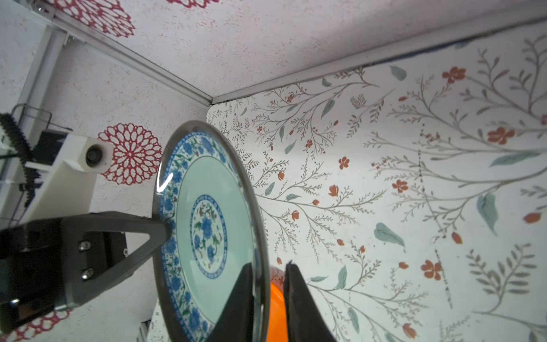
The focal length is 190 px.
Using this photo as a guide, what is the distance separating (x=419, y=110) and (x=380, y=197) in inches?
4.21

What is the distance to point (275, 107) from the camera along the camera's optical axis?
1.330ft

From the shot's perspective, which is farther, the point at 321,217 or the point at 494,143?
the point at 321,217

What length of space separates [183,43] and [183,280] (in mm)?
458

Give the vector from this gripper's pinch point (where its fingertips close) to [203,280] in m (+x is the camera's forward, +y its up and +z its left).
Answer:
(0.046, -0.028, 0.049)

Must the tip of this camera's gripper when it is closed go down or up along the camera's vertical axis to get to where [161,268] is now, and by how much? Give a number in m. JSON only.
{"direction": "down", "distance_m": 0.035}

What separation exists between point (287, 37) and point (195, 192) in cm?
31.4

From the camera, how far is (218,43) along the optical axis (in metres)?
0.400

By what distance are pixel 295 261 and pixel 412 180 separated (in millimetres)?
188

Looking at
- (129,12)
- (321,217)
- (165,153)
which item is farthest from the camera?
(129,12)

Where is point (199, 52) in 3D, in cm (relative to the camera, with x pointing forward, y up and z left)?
(44.7, 24.9, 16.9)

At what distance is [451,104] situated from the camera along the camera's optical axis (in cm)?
20.6

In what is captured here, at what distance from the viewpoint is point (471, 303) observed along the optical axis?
0.166 meters

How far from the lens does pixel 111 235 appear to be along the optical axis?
17.9cm

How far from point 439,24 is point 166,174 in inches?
14.22

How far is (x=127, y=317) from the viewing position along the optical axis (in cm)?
59.9

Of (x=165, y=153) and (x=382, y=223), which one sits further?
(x=382, y=223)

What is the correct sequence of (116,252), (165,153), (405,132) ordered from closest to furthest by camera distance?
(165,153)
(116,252)
(405,132)

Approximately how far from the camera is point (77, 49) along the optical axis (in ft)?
1.541

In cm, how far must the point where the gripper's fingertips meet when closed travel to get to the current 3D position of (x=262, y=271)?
2.1

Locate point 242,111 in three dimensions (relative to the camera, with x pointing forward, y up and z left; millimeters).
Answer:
(491, 133, 74)

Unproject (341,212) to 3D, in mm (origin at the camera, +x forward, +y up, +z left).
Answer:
(260, -59, -95)

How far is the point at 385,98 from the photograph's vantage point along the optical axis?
10.01 inches

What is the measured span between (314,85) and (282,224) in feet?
0.779

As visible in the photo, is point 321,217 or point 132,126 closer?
point 321,217

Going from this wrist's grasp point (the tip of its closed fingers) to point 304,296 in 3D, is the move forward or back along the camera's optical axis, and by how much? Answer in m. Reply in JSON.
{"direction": "back", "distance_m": 0.024}

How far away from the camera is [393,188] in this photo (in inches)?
8.87
